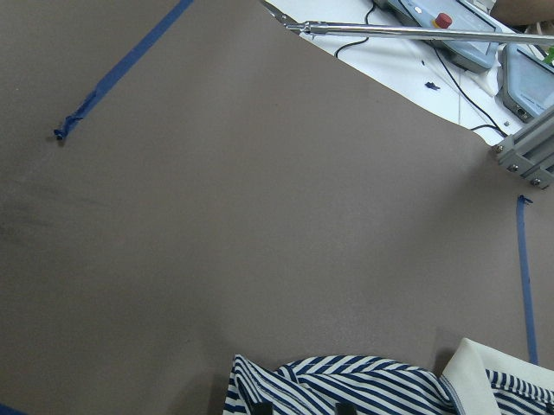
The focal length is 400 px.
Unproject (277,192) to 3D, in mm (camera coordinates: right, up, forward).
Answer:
(0, 14, 312)

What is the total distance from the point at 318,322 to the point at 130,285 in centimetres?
12.3

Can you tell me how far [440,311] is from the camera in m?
0.32

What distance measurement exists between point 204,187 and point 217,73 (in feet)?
0.40

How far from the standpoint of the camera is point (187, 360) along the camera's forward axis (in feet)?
0.74

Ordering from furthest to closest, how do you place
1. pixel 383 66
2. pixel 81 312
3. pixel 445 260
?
pixel 383 66 > pixel 445 260 > pixel 81 312

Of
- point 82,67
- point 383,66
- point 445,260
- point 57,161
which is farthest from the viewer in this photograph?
point 383,66

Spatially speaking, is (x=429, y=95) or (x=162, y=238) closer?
(x=162, y=238)

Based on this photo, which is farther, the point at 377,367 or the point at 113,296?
the point at 377,367

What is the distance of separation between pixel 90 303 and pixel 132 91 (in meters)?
0.17

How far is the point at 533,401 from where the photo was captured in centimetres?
30.2

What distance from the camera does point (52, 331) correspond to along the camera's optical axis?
208 mm

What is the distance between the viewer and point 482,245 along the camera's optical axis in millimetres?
373

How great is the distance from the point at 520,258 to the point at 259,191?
26.6cm

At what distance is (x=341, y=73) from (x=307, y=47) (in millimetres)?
45

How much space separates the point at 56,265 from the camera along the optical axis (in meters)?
0.23

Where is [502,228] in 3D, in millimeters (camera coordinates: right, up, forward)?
(223, -19, 398)

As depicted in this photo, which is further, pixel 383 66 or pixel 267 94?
pixel 383 66

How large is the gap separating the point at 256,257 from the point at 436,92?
55.8cm

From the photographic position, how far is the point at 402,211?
356 mm

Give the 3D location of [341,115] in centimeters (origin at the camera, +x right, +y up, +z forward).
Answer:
(6.2, 9.2, 39.2)

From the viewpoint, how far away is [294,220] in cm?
30.5

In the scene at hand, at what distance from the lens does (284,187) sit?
31.8 centimetres
